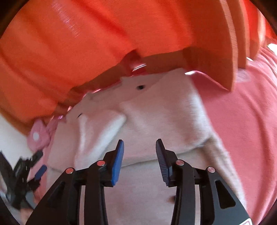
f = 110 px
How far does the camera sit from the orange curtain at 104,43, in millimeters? Its depth is about 226 millimeters.
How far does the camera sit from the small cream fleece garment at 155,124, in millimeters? Its depth is about 222 millimeters.
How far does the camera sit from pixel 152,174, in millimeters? Its depth is about 168 millimeters.
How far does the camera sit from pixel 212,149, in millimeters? Its depth is about 140 millimeters.
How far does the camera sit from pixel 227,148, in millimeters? Its depth is about 129 millimeters.
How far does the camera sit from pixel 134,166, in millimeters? Its depth is about 190 millimeters.
